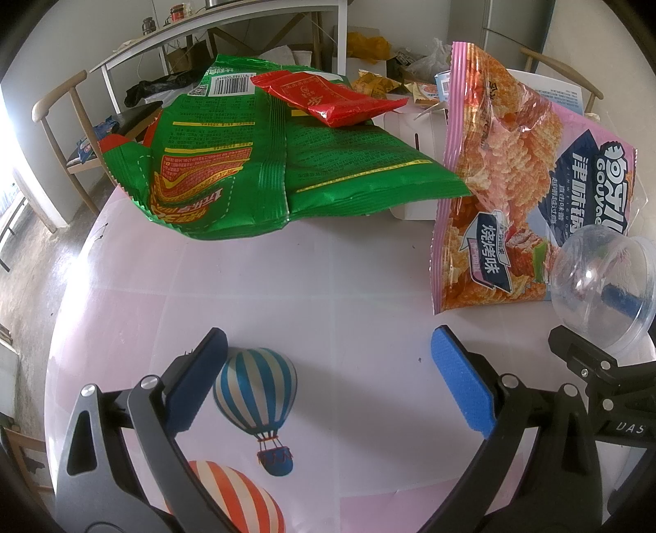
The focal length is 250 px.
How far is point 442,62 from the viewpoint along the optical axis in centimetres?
98.6

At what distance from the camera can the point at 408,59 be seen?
1.299 m

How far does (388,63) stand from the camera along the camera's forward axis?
4.454 feet

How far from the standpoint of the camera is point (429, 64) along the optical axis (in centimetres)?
104.5
